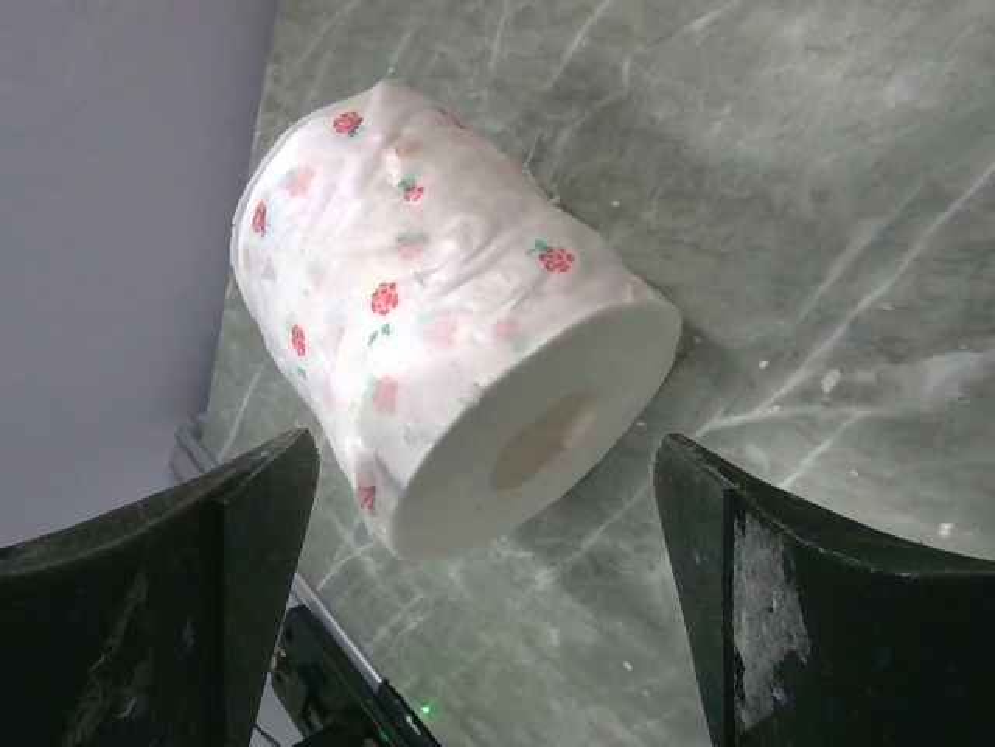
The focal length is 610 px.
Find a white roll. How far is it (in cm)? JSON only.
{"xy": [471, 349], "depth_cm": 14.4}
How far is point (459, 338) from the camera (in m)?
0.146
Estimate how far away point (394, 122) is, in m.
0.184
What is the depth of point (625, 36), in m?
0.216
